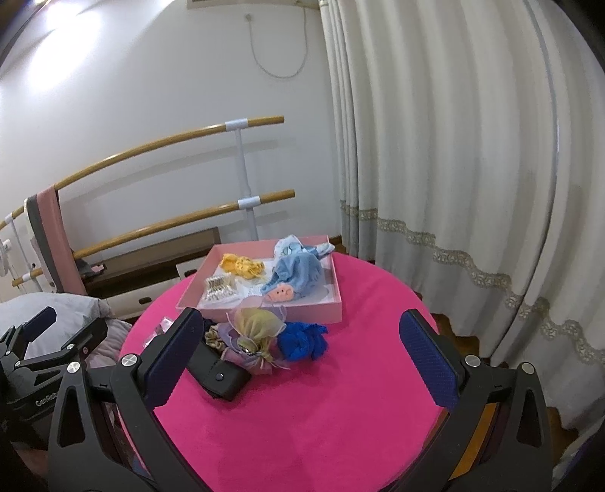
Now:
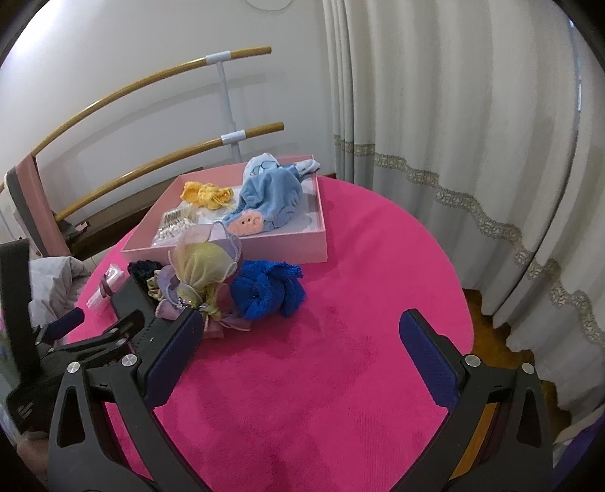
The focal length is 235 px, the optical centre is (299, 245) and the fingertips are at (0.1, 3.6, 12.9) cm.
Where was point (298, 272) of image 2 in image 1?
[325, 330]
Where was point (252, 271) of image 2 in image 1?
[293, 329]
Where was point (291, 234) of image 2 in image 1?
[317, 304]
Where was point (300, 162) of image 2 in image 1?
[319, 245]
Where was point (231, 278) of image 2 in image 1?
[280, 334]
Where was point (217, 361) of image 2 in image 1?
[266, 390]
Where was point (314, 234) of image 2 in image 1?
[333, 304]
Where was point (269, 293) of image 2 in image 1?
[307, 343]
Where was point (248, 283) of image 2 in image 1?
[291, 337]
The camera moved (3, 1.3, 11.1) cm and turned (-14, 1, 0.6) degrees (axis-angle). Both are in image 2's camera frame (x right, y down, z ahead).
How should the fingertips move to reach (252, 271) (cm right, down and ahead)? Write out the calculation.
Match in image 1: (293, 329)
Lens distortion: small
With the camera's turn undone = (293, 329) rotated by (14, -1, -0.6) degrees = (290, 268)
Shift in x = 290 - 252 = 38 px
Pixels from centre = 290 - 299 = -9 px
Depth = (focal length · move right - pixels from centre · move ahead) / shift = (235 · 3 - (-9) · 11.1) / 38 = (705 - (-99.9)) / 38 = 804.9 / 38 = 21.2 cm
Right of the camera = (x - centre x) · depth / focal length = (252 - 299) · 21.2 / 235 = -4.2 cm
Down from the camera = (y - centre y) · depth / focal length = (271 - 245) · 21.2 / 235 = 2.3 cm
From the fingertips = (right, down, depth) - fingertips = (-4.2, 2.3, 21.2) - (0.1, 3.6, 12.9) = (-4.3, -1.3, 8.3) cm
Between the fingers? no
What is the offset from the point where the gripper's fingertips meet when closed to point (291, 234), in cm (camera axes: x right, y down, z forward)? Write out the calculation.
Match in image 1: (317, 304)
Lens distortion: small
With the camera's turn undone = (317, 304) rotated by (14, -1, -0.6) degrees = (313, 245)
Shift in x = 313 - 291 = 22 px
Pixels from centre = 313 - 299 = 14 px
Depth = (focal length · move right - pixels from centre · move ahead) / shift = (235 · 3 - 14 · 11.1) / 22 = (705 - 155.4) / 22 = 549.6 / 22 = 25.0 cm
Right of the camera = (x - centre x) · depth / focal length = (291 - 299) · 25.0 / 235 = -0.9 cm
Down from the camera = (y - centre y) · depth / focal length = (234 - 245) · 25.0 / 235 = -1.2 cm
From the fingertips = (right, down, depth) - fingertips = (-0.9, -1.2, 25.0) - (0.1, 3.6, 12.9) = (-1.0, -4.8, 12.1) cm
Between the fingers? no
